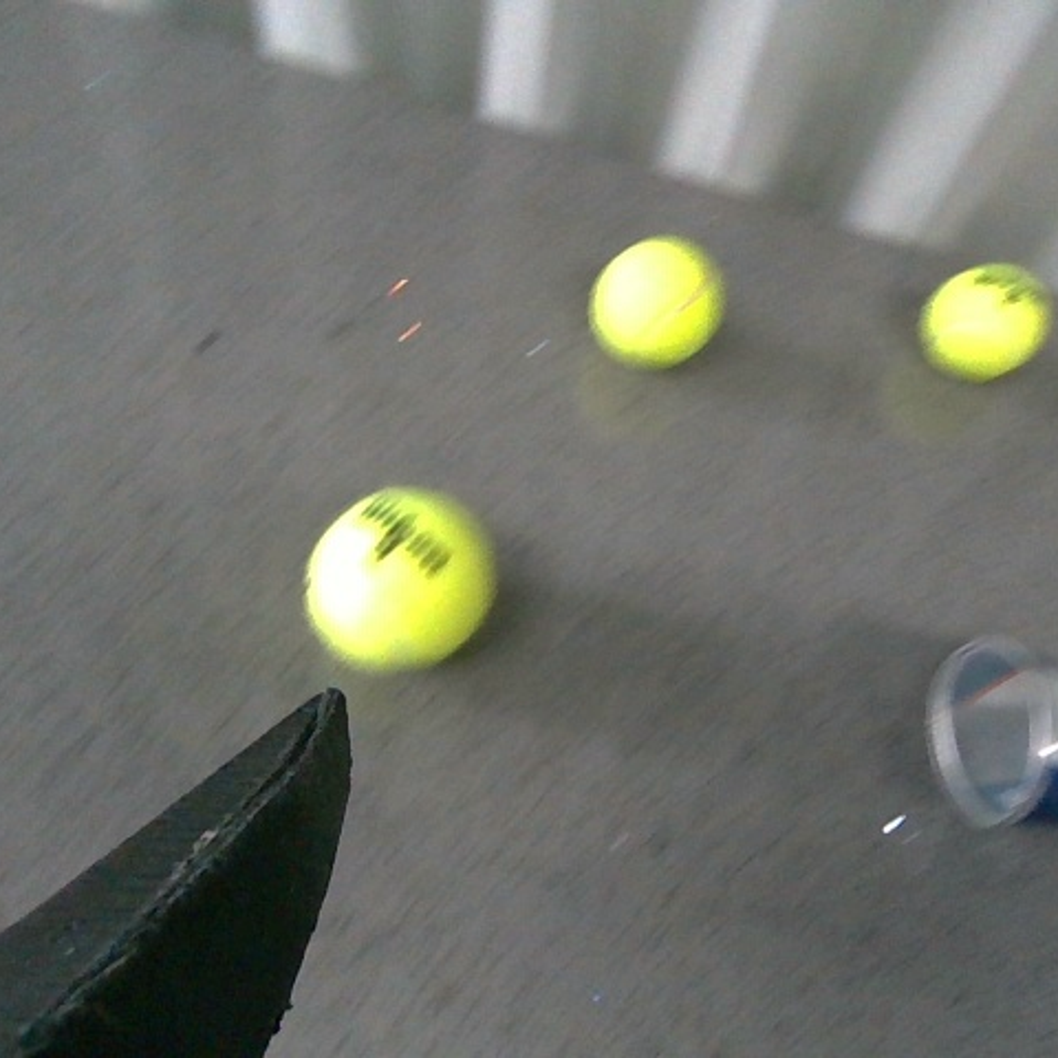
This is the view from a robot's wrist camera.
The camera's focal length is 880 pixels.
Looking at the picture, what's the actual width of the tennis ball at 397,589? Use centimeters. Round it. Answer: 7 centimeters
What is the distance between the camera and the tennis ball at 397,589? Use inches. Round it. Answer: 13 inches
